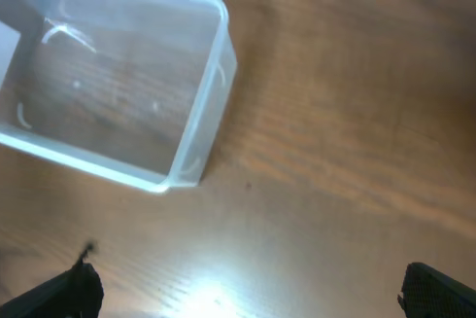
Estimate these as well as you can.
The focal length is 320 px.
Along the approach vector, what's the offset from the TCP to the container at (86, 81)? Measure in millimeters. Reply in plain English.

The fingertips would draw level with the container at (86, 81) after a forward move of 355 millimeters.

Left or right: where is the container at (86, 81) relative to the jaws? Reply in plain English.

In this image, the container at (86, 81) sits on the gripper's left.

